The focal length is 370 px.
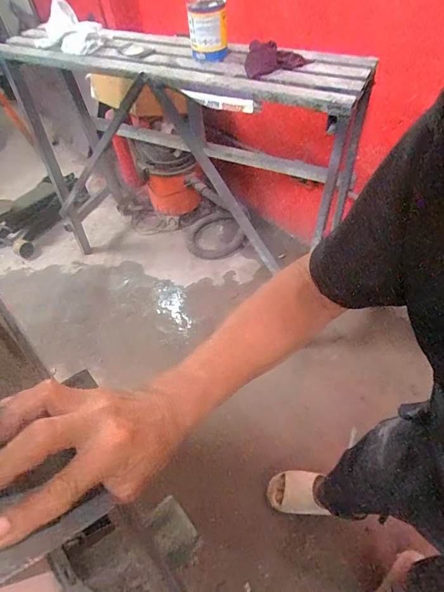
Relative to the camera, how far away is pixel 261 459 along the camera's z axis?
1.30m

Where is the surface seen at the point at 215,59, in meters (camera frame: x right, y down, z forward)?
(-0.020, -0.710, 1.118)

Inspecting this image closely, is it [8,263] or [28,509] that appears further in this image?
[8,263]

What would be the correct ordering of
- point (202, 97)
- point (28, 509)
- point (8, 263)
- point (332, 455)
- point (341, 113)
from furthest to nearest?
point (8, 263), point (332, 455), point (202, 97), point (341, 113), point (28, 509)

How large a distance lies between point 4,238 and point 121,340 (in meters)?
0.89

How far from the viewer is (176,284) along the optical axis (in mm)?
1776

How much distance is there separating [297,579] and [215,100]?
138.3cm

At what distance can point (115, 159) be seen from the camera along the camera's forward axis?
1824 millimetres

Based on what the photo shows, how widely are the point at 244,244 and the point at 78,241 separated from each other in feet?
2.80

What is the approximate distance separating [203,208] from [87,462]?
1.91m

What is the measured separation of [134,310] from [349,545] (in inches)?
46.91

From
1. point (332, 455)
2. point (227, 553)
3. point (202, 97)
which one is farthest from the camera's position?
point (332, 455)

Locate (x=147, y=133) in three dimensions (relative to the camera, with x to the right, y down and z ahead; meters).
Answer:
(-0.336, -0.734, 1.683)

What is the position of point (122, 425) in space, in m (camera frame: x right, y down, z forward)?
(-0.071, 0.093, 0.266)

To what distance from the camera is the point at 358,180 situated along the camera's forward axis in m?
1.45

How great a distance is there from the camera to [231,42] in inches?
46.02

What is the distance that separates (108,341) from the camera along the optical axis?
5.154 feet

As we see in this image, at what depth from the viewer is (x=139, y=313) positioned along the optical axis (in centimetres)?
168.5

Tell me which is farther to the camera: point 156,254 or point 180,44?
point 156,254

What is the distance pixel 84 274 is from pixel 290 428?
3.893 feet

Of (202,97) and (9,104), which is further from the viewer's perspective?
(9,104)

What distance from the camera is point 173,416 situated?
1.035 feet

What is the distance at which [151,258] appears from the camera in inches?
74.30
